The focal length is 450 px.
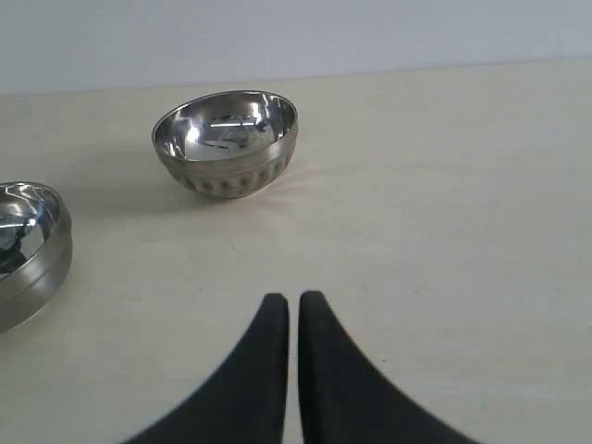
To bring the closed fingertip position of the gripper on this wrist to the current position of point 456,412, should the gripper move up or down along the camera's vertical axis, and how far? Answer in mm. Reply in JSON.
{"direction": "down", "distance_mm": 86}

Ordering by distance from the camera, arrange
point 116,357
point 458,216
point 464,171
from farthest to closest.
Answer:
point 464,171 > point 458,216 > point 116,357

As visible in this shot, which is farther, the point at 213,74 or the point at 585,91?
the point at 213,74

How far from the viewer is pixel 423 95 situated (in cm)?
57.5

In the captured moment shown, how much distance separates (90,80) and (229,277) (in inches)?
19.32

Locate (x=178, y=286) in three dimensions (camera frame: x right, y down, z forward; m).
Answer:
(-0.091, 0.066, 0.360)

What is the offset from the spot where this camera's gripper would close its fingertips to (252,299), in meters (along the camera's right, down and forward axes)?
(-0.032, 0.040, 0.221)

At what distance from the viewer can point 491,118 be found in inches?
20.09

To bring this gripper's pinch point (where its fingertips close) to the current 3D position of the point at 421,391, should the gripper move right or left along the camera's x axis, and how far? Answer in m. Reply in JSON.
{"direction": "right", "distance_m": 0.075}

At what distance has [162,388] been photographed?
29.2 centimetres

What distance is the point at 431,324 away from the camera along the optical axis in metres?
0.307

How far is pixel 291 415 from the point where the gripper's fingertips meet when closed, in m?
0.170

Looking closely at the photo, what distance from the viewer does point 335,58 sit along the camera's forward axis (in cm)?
64.1

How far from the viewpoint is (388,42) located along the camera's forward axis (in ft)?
2.032

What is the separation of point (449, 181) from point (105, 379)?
12.84 inches

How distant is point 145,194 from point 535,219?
0.360m

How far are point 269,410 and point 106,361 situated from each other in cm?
28.6

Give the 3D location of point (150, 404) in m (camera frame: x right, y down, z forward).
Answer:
(-0.089, 0.125, 0.284)

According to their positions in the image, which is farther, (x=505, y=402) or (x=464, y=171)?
(x=464, y=171)

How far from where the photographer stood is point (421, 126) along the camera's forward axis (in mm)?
516

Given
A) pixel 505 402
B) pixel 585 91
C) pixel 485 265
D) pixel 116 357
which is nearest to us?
pixel 505 402

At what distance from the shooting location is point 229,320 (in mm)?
328

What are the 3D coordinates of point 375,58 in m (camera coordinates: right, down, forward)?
(0.111, -0.201, 0.636)

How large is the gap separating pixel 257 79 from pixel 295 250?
14.64 inches

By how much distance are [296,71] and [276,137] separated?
0.775 ft

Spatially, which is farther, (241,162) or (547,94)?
(547,94)

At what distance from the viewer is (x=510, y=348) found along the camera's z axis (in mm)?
286
